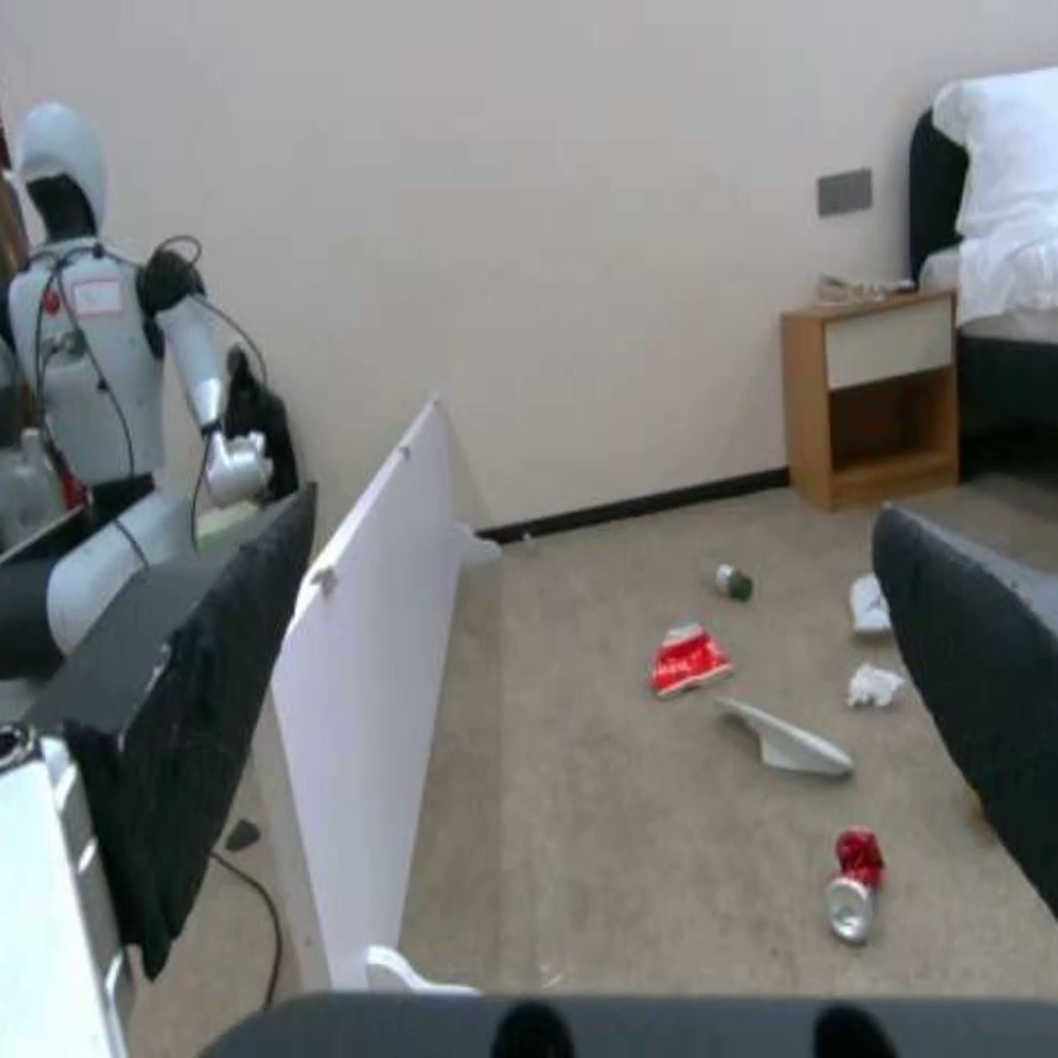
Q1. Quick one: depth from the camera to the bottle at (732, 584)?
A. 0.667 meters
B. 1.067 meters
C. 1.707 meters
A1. C.

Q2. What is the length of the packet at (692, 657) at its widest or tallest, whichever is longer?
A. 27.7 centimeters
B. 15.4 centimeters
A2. B.

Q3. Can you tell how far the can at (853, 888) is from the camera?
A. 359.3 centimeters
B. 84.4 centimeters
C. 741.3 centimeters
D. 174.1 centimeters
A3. B.

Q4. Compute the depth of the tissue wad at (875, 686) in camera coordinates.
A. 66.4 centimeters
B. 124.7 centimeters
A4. B.

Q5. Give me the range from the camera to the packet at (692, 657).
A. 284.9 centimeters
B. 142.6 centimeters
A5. B.

